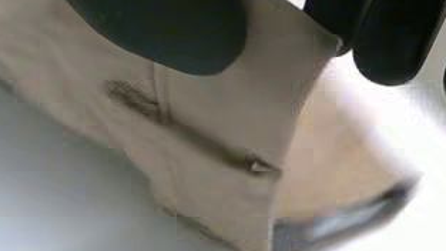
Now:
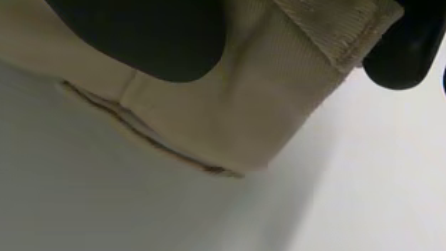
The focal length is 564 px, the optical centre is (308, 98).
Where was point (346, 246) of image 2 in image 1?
out of view
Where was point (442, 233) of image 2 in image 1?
out of view
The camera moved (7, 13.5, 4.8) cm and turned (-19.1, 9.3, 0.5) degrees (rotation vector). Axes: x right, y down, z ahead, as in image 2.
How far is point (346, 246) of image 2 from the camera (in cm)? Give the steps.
Same point in image 1: out of view, so can't triangulate
Estimated depth ~ 27.1 cm
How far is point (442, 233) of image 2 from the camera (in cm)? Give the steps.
Same point in image 1: out of view, so can't triangulate
Estimated depth ~ 33.5 cm
